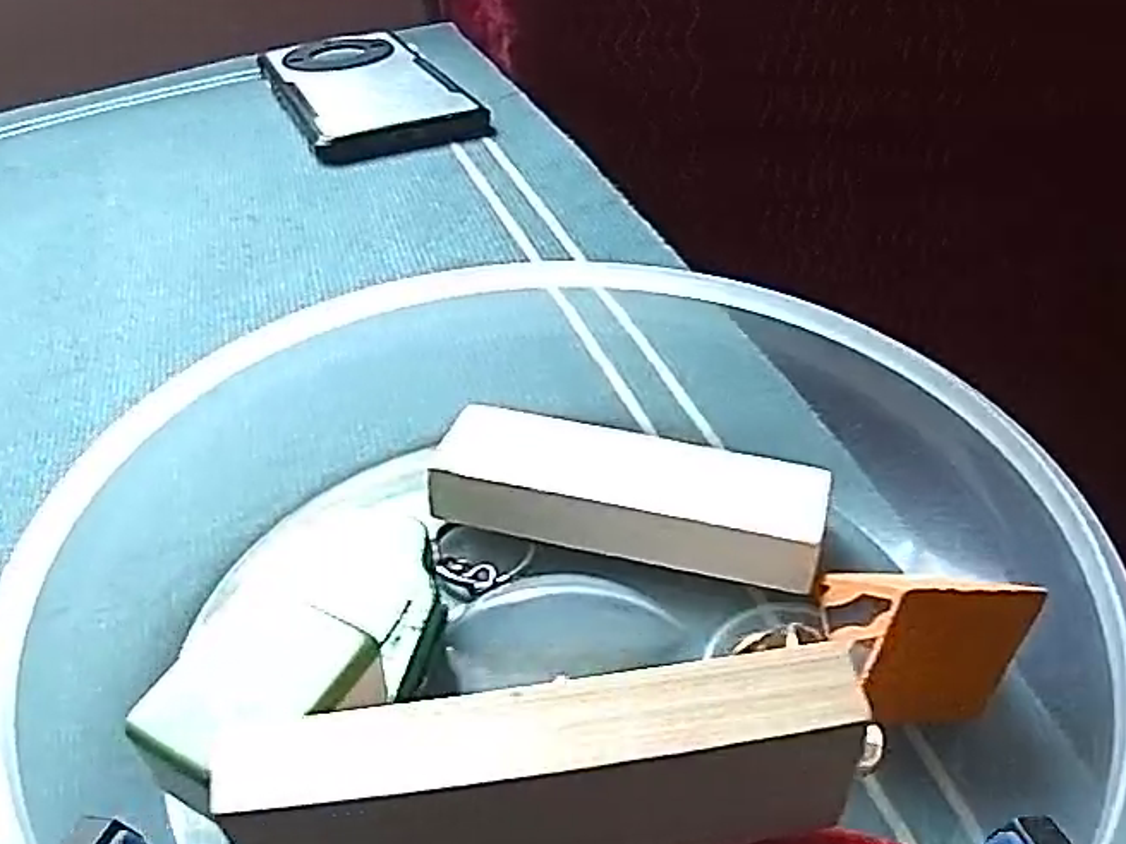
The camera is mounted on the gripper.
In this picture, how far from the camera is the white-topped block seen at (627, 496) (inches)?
~9 in
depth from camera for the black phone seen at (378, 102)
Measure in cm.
~44 cm
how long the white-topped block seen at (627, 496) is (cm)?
~9 cm
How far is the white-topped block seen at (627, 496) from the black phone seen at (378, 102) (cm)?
~29 cm
